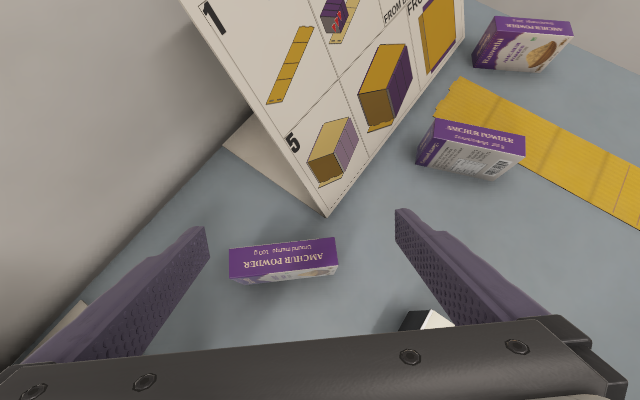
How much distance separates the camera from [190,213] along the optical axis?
0.410 m

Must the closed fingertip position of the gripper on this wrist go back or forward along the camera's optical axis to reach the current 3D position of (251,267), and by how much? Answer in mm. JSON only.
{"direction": "forward", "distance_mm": 107}

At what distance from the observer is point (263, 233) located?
402mm

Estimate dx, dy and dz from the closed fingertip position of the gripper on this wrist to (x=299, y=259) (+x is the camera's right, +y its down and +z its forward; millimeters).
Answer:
(-9, 40, 111)

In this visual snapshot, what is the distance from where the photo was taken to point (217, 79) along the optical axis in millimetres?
377

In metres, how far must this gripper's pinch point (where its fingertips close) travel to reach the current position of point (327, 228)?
0.202

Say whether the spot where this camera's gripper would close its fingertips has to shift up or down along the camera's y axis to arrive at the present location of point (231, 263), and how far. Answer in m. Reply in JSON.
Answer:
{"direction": "down", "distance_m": 0.044}

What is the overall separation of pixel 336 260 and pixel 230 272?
11.1cm

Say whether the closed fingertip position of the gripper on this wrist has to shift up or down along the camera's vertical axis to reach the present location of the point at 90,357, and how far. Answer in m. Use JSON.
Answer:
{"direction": "down", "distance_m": 0.027}

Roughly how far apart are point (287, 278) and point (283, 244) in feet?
0.207

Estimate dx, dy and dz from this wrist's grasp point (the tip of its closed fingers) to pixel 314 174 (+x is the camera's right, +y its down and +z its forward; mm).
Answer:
(6, -54, 155)

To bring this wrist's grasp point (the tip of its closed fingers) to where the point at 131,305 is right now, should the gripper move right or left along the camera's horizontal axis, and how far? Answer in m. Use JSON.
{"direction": "left", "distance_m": 0.062}

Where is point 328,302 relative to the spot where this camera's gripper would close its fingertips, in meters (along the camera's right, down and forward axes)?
(0.023, 0.104, 0.166)

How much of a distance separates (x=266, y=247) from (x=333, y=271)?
87mm

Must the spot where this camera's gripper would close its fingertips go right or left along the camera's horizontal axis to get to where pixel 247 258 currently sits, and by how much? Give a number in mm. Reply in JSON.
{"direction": "left", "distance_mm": 64}

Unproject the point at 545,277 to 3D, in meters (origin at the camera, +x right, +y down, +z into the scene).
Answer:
(0.293, 0.101, 0.390)

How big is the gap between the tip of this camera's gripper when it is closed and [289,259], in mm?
120

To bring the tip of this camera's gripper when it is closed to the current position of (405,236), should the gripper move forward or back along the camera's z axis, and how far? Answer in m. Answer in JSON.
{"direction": "back", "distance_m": 0.022}

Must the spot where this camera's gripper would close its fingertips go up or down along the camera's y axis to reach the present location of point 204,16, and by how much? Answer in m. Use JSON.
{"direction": "up", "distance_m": 0.159}

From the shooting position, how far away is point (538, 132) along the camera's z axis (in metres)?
0.468
